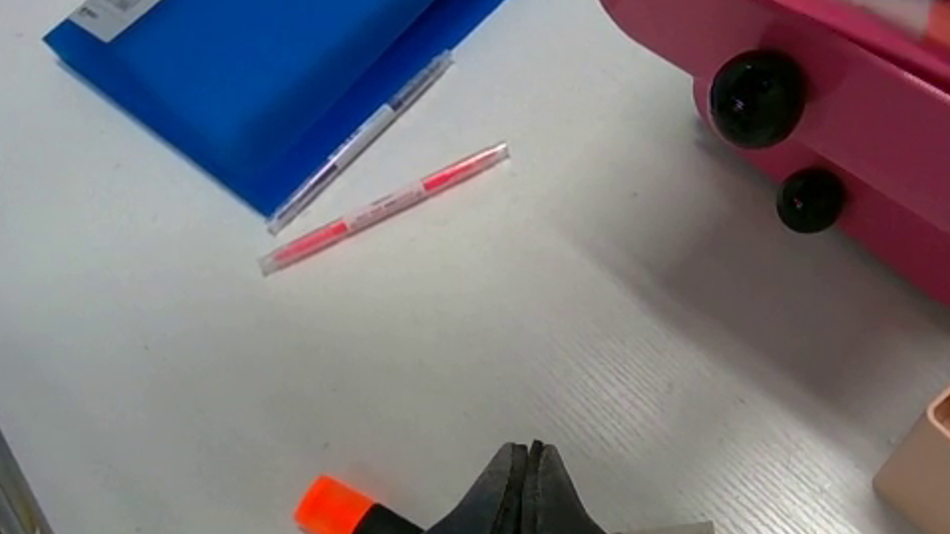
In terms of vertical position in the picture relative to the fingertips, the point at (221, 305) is further up.
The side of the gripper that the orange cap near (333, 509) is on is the left.
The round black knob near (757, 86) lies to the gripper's right.
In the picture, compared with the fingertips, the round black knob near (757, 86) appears higher.
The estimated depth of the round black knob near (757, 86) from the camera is 24.0 cm.
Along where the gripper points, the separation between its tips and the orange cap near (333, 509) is 9.7 cm.
